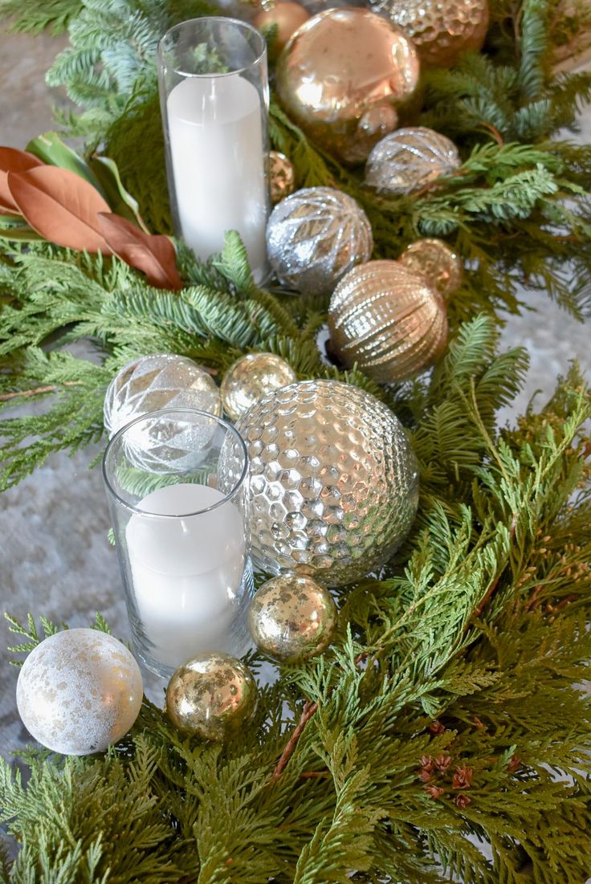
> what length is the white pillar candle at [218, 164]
15.4 centimeters
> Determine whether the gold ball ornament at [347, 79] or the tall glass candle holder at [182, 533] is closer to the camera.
the tall glass candle holder
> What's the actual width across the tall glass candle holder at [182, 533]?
7.5 centimeters
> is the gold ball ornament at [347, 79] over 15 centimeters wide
nope
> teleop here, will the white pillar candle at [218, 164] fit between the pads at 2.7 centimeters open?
nope
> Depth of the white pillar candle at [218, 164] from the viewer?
101.6 centimeters
